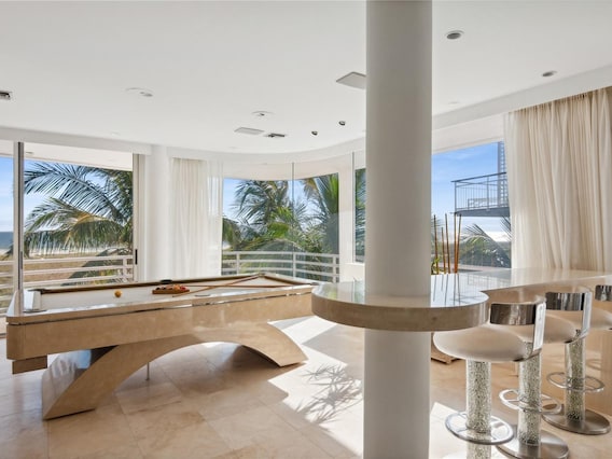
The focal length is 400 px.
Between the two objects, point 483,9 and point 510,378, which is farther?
point 510,378

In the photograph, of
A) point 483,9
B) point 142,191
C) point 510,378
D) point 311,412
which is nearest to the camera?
point 483,9

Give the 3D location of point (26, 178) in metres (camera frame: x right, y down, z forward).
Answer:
(-4.04, -0.74, 5.90)

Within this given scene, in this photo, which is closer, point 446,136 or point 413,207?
point 413,207

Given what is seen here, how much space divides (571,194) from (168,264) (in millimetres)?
5373

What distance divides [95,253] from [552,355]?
6.56 meters

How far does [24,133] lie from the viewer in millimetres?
5092

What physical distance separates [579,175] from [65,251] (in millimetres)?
6885

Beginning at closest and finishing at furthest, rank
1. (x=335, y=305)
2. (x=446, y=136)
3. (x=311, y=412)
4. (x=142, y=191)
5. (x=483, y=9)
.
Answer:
(x=335, y=305)
(x=483, y=9)
(x=311, y=412)
(x=446, y=136)
(x=142, y=191)

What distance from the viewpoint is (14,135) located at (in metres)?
5.04

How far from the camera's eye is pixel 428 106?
64.7 inches

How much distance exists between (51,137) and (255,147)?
2694 mm

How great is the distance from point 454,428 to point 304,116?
3.52 meters

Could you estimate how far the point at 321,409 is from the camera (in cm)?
298

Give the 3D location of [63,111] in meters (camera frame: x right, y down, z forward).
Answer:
(-2.59, -1.26, 4.34)

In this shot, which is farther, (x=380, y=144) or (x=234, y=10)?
(x=234, y=10)

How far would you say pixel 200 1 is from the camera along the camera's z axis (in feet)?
7.45

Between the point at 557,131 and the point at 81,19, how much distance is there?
372 centimetres

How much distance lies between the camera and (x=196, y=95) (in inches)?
151

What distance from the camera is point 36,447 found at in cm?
251

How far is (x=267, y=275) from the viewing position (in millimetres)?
4650

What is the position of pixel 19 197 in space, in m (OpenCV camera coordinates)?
(-3.67, -0.41, 5.24)

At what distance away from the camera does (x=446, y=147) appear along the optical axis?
16.2 ft
